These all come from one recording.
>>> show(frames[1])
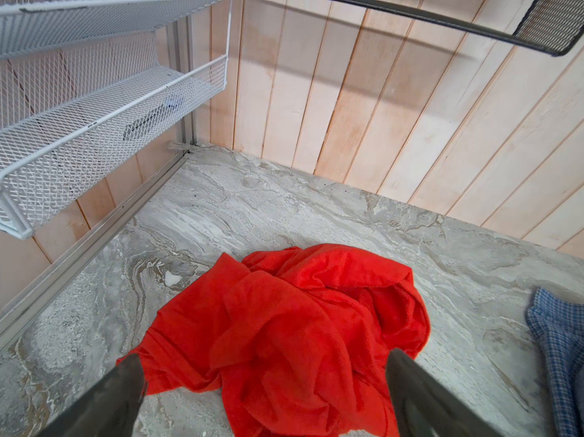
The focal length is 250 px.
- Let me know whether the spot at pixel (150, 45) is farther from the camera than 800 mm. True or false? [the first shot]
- false
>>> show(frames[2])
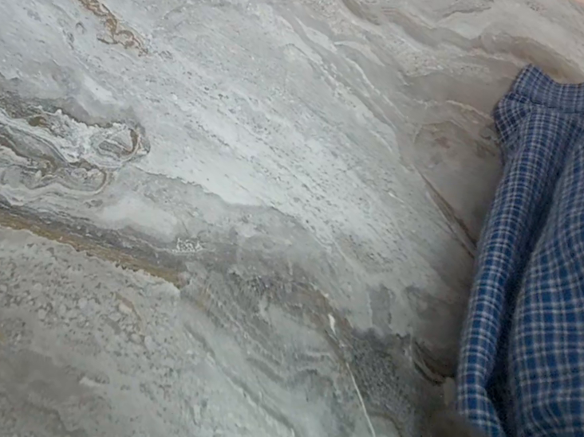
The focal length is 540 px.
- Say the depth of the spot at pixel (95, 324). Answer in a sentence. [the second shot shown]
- The spot at pixel (95, 324) sits 195 mm from the camera.
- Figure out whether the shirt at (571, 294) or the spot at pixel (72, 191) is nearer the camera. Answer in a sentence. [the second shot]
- Depth-wise, of the spot at pixel (72, 191) and the shirt at (571, 294), the nearer is the spot at pixel (72, 191).
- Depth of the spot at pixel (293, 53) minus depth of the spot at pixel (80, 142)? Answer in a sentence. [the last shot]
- From the camera, the spot at pixel (293, 53) is more distant than the spot at pixel (80, 142) by 100 mm.
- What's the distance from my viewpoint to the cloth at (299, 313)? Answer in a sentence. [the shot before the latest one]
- Measured from the camera, the cloth at (299, 313) is 201 mm away.
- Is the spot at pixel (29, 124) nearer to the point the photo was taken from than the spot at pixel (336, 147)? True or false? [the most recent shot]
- true
